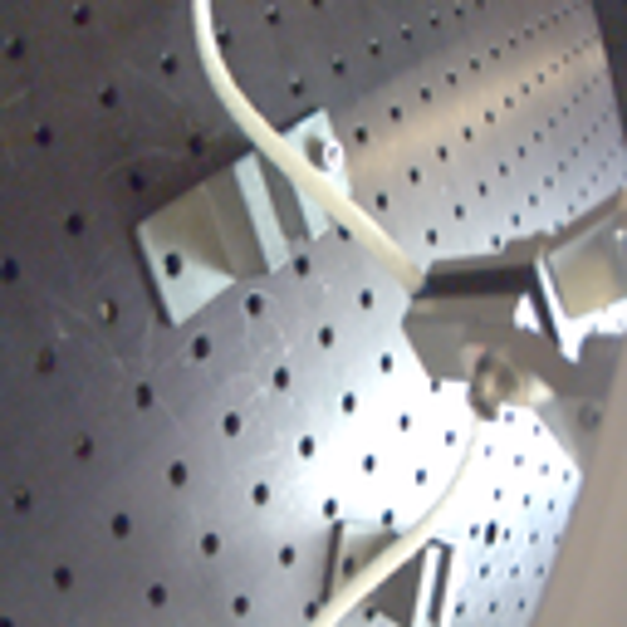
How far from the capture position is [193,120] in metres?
0.175

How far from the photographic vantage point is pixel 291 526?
201 millimetres

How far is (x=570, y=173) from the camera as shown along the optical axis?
0.329m

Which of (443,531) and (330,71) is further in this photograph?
(443,531)

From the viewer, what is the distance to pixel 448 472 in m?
0.255

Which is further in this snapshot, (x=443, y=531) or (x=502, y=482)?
(x=502, y=482)

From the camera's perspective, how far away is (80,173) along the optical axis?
153 millimetres

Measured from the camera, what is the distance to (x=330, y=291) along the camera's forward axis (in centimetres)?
21.1

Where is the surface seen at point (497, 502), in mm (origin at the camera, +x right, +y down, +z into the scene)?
(105, 81, 282)

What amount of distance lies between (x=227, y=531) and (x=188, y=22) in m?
0.143

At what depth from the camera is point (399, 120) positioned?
23.3cm

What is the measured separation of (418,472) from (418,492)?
1.2cm

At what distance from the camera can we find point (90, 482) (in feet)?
0.512

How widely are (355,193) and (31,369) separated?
0.138 m

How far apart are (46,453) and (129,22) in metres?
0.113

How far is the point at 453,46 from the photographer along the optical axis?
25.6 cm

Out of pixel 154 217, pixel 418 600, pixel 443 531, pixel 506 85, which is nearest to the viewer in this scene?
pixel 154 217

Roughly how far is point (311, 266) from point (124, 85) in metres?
0.089

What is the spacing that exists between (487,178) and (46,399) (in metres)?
0.231

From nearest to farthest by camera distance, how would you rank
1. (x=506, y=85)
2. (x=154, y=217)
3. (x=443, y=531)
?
(x=154, y=217)
(x=443, y=531)
(x=506, y=85)

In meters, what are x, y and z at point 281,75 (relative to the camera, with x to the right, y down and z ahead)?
(-0.015, -0.072, 0.196)

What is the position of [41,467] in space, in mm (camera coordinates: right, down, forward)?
(-89, 36, 147)
